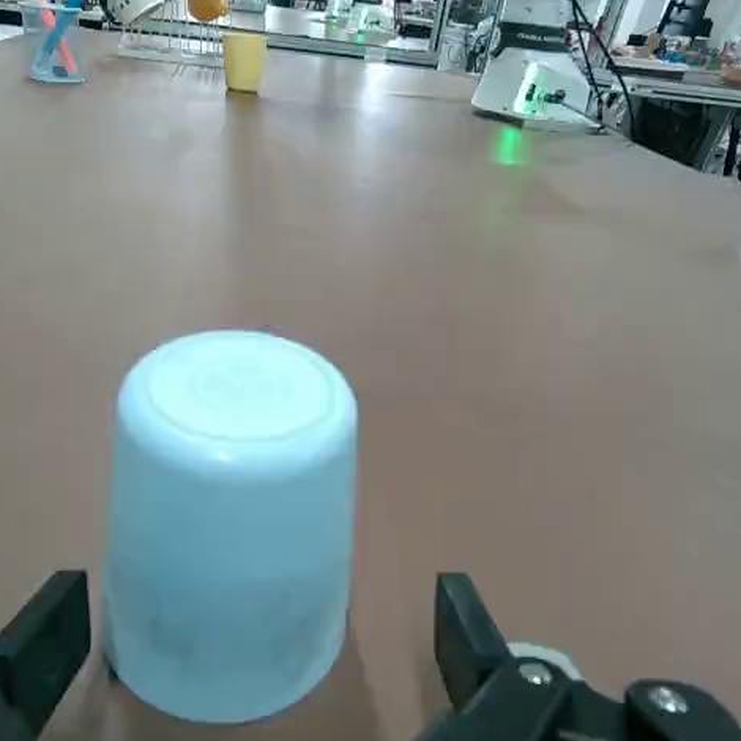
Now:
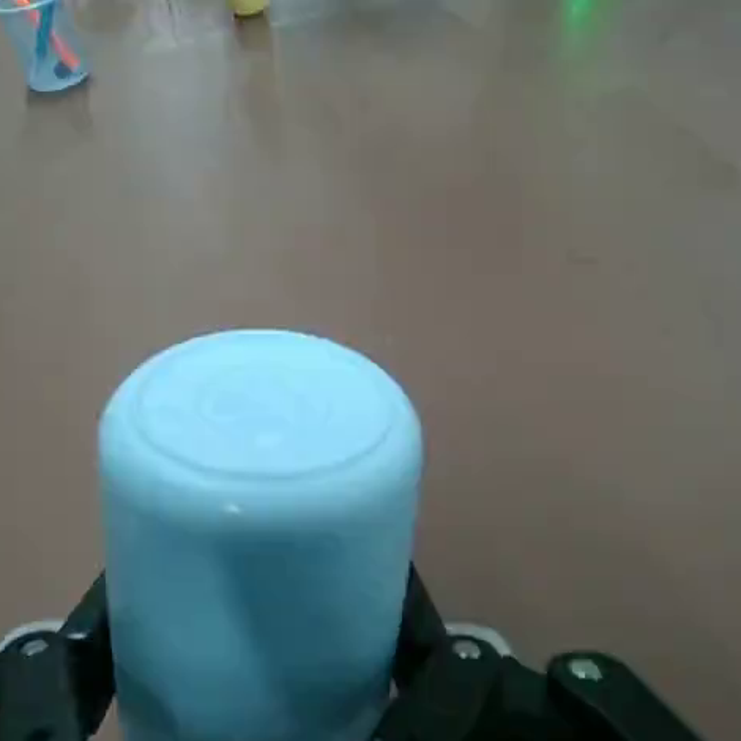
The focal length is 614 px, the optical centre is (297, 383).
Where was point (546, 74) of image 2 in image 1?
[447, 153]
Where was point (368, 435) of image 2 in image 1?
moved
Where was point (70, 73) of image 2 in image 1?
[67, 75]
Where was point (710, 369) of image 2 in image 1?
[499, 278]
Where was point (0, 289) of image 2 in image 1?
out of view
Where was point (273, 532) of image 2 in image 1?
moved
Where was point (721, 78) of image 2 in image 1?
[581, 181]
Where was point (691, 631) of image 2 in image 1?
[400, 383]
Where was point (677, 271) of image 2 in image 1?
[498, 237]
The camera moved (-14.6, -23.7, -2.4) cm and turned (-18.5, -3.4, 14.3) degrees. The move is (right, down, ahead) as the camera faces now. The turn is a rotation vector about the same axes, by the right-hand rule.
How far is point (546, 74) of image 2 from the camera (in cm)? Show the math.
Same point in image 1: (447, 153)
Lens distortion: small
Corrected for the turn = (447, 153) rotated by (18.5, 3.4, -14.3) degrees = (418, -165)
Shift in y = -165 − 74 = -239 px
Pixels from centre = -165 − 383 = -548 px
Depth = (focal length × move down − pixels from centre × move ahead) / shift = (614 × (-23.7) − (-548) × (-2.4)) / (-239) = (-14551.8 − 1315.2) / (-239) = -15867 / (-239) = 66.4 cm
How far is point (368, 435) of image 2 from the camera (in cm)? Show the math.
Same point in image 1: it moved, so can't triangulate
Depth by eye ≈ 9.7 cm
